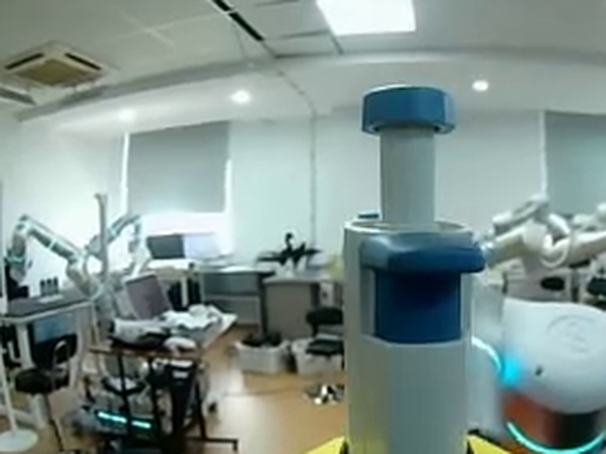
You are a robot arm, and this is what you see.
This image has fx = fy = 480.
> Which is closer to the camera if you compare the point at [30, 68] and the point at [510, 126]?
the point at [30, 68]
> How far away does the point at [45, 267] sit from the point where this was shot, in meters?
around 4.64 m
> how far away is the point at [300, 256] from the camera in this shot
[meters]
around 4.60 m
